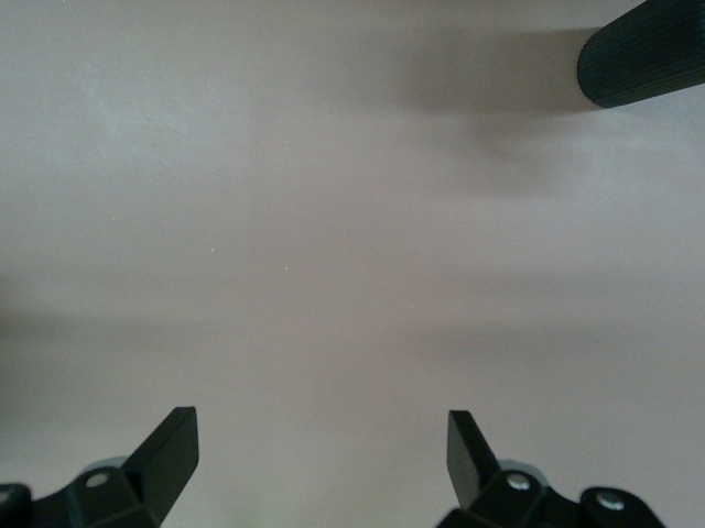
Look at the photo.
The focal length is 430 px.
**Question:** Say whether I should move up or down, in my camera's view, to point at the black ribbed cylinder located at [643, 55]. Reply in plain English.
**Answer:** The gripper should go up.

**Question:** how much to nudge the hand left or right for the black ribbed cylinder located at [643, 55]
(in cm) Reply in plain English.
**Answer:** About 28.4cm to the right, I think.

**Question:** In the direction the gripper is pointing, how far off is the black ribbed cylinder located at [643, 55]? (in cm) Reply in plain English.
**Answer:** Still 25.8cm.

